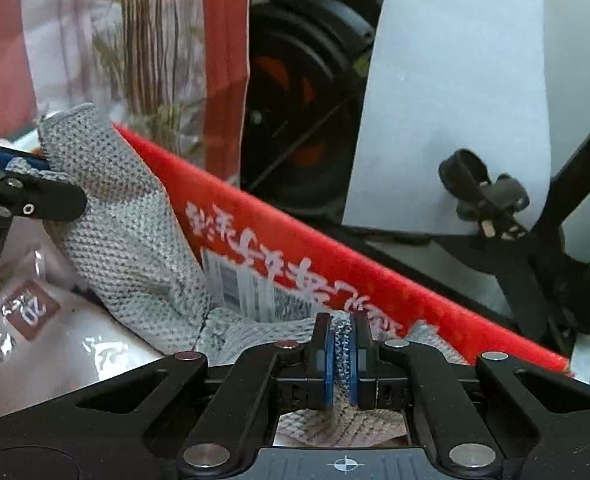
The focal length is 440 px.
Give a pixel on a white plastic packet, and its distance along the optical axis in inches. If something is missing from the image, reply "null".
(17, 327), 8 inches
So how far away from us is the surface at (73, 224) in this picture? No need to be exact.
8 inches
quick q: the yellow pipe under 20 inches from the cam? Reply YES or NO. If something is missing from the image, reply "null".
null
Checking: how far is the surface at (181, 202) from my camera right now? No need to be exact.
10 inches
